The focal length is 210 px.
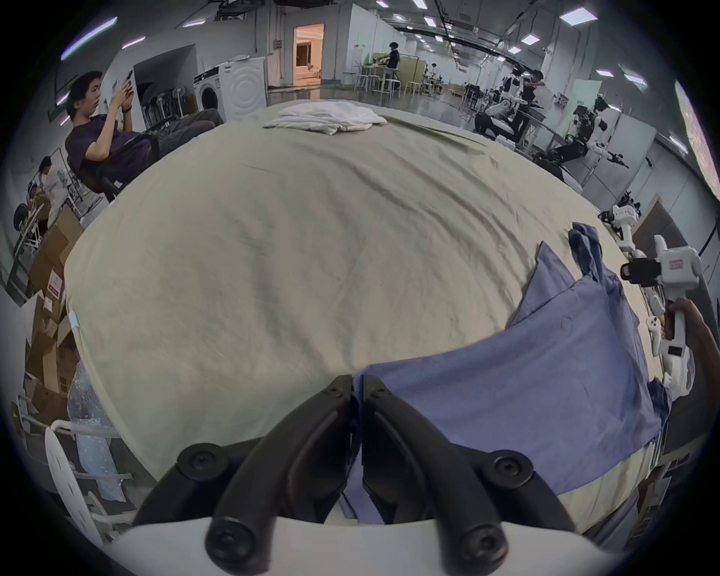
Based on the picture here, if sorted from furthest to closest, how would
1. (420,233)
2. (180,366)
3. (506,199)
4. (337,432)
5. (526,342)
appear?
1. (506,199)
2. (420,233)
3. (526,342)
4. (180,366)
5. (337,432)

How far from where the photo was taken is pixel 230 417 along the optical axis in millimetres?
114

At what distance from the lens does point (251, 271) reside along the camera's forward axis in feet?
0.593

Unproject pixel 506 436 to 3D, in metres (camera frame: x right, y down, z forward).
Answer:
(0.117, 0.119, 0.116)

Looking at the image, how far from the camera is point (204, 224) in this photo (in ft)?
0.690

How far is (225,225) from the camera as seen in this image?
0.691 ft

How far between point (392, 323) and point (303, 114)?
1.823ft

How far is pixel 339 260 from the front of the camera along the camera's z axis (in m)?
0.196

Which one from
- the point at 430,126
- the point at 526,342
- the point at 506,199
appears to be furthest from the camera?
the point at 430,126

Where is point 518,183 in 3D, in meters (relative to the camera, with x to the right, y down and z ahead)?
(0.375, -0.251, 0.375)

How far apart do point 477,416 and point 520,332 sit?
94mm

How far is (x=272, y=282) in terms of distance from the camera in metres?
0.176

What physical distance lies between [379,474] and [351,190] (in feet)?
0.933

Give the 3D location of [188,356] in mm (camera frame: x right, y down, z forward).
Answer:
(-141, 56, 131)

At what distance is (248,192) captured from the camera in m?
0.248

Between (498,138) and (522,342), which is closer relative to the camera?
(522,342)

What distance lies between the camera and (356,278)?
0.611 ft

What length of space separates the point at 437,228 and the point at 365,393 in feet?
0.677

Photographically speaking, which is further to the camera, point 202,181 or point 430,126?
point 430,126

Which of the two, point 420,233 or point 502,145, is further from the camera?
point 502,145

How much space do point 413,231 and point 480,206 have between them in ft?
0.484

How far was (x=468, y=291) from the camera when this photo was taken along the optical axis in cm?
19.0

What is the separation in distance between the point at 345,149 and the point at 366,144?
0.055 metres
